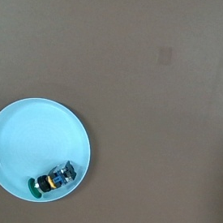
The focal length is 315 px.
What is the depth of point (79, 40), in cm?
53.6
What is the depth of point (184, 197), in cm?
56.7
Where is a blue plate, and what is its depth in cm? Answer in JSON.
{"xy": [30, 133], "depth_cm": 56.1}
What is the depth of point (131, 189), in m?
0.57
